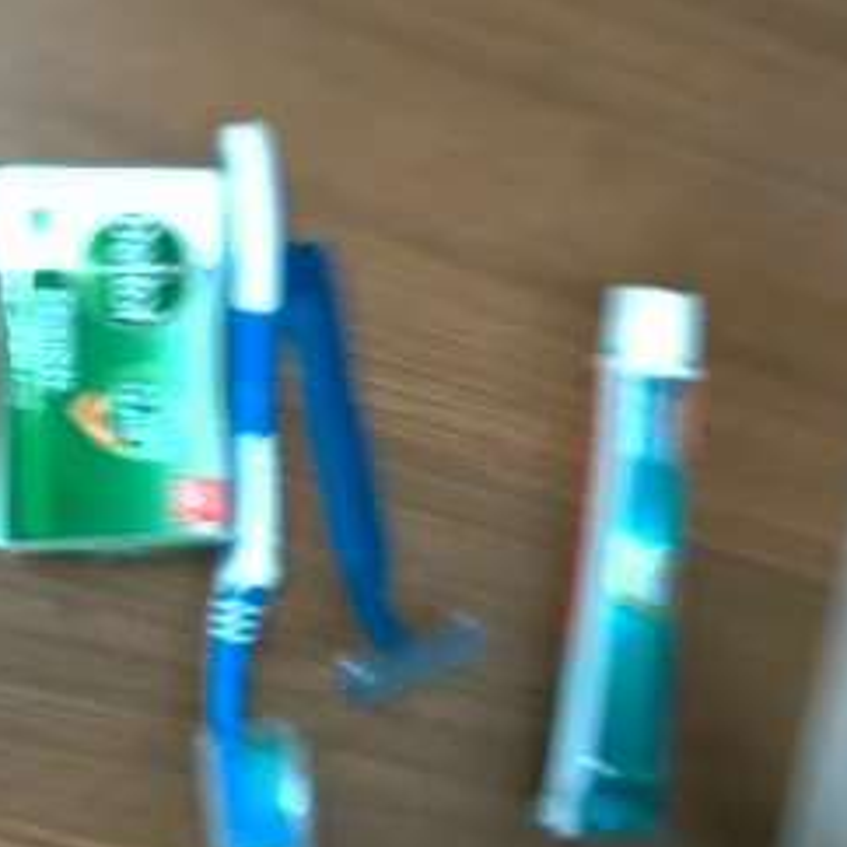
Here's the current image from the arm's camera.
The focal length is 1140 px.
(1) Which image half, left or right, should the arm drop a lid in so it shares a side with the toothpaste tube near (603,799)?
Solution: right
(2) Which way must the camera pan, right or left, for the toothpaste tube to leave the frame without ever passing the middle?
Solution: left
